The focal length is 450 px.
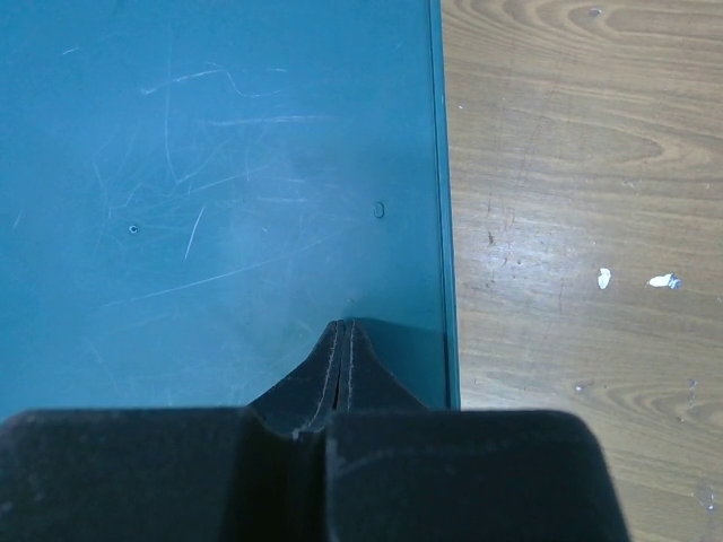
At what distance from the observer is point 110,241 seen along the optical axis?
0.166m

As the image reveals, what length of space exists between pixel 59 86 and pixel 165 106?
43mm

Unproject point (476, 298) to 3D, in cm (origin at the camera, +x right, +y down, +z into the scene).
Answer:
(7.6, 1.7, 30.2)

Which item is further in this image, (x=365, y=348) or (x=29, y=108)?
(x=29, y=108)

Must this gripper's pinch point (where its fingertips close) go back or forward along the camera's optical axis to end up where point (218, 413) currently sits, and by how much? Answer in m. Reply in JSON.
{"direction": "back", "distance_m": 0.114}

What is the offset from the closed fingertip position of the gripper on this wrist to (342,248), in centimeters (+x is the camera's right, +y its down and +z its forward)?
(-0.1, -2.8, 0.4)

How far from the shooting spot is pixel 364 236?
0.151m

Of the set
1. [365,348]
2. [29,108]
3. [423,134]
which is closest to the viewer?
[365,348]

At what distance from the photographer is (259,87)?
0.154 metres

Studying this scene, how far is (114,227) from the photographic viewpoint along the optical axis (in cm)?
16.5

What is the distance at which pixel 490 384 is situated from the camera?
0.305 m

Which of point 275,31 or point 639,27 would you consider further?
point 639,27

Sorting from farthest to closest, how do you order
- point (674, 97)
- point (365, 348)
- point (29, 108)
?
point (674, 97) → point (29, 108) → point (365, 348)

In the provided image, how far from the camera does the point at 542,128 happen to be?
0.287m

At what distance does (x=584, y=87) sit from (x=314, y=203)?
0.737 feet

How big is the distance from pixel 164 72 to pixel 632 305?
294 millimetres

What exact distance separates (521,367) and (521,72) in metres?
0.195

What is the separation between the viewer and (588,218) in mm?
287

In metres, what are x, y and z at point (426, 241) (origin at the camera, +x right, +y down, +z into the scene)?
(0.020, -0.011, 0.147)

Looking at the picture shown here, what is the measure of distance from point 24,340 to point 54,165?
0.070m

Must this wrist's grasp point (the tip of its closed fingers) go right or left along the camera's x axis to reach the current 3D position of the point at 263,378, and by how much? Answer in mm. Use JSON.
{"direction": "left", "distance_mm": 30}

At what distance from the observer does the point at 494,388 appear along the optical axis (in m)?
0.306

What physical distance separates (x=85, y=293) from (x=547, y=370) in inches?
10.69

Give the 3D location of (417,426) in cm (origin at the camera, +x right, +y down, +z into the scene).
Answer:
(0.4, 1.2, 3.3)

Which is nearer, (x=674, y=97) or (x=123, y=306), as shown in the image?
(x=123, y=306)

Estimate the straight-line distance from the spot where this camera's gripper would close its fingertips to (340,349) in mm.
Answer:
34

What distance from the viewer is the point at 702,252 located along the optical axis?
0.914 feet
